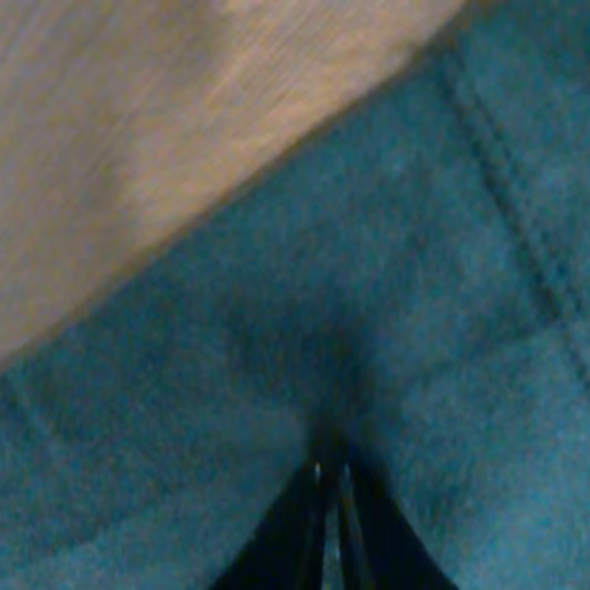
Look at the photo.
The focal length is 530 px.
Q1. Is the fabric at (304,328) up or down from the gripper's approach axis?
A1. up

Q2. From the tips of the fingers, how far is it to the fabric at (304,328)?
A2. 1.1 inches

